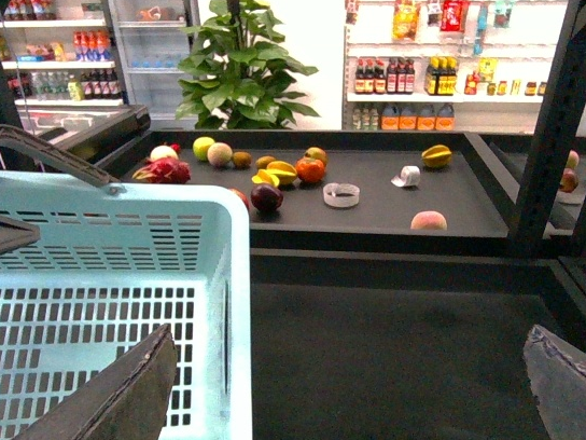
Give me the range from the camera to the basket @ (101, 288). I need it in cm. Maybe 53.6 cm.
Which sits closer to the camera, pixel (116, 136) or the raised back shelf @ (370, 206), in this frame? The raised back shelf @ (370, 206), I think.
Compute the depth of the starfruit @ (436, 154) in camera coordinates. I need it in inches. Roughly 51.4 in from the viewpoint.
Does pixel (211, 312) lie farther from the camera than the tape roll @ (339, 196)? no
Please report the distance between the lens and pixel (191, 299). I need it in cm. It's 54.3 cm away.
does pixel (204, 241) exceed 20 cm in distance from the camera yes
